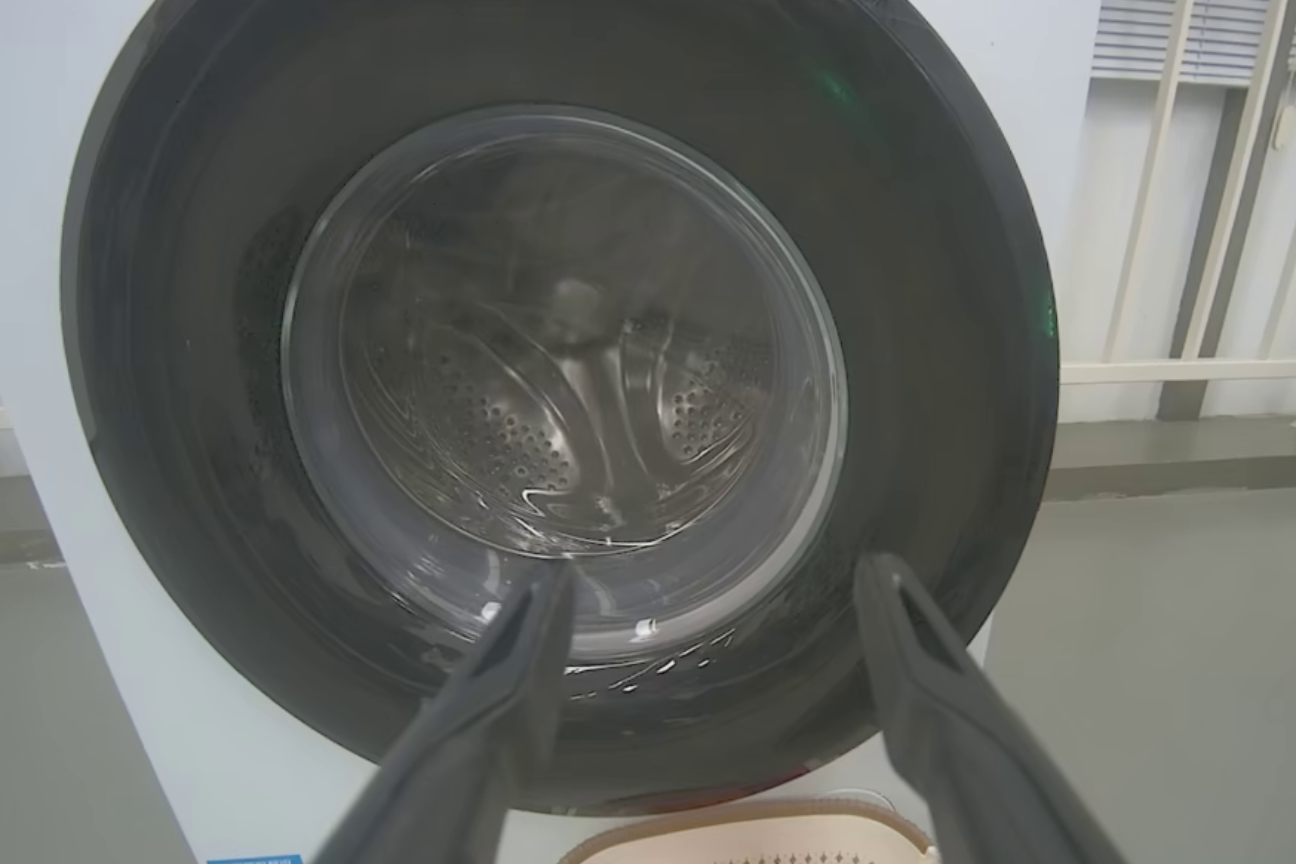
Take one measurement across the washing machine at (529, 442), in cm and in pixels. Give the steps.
Physical span ~ 52.5 cm
Edges: (21, 442), (1050, 442)
Span in the image = 1050 - 21 = 1029 px
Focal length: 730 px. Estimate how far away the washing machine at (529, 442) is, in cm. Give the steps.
Distance from the camera = focal length * physical span / span in the image = 730 * 52.5 / 1029 = 37.2 cm
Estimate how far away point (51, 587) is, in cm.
98.1
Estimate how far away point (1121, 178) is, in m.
1.352
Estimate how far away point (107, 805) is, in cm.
68.5
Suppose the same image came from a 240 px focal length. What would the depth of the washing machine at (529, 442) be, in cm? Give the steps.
Distance from the camera = focal length * physical span / span in the image = 240 * 52.5 / 1029 = 12.2 cm
